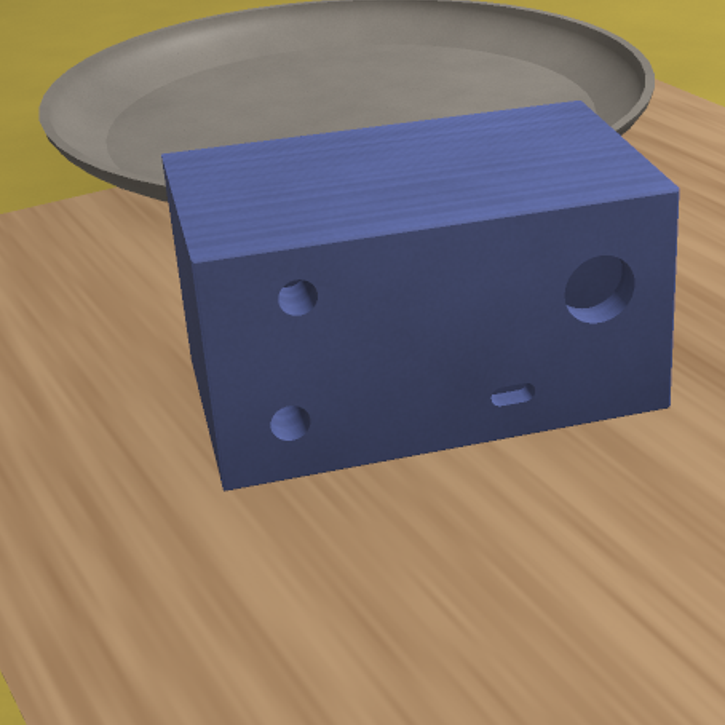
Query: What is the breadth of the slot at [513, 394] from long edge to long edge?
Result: 0.4 centimeters
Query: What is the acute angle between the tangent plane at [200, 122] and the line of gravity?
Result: 90 deg
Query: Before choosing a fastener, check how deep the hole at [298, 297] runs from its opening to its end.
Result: 1.2 centimeters
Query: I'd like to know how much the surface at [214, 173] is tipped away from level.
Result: 0 deg
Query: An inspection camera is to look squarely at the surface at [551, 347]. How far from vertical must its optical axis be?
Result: 90 deg
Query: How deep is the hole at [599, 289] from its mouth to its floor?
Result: 0.6 centimeters
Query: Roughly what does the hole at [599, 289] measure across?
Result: 1.4 centimeters
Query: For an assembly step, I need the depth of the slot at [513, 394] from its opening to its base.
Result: 0.5 centimeters
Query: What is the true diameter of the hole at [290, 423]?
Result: 0.7 centimeters
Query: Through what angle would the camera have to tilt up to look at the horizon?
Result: 29 deg
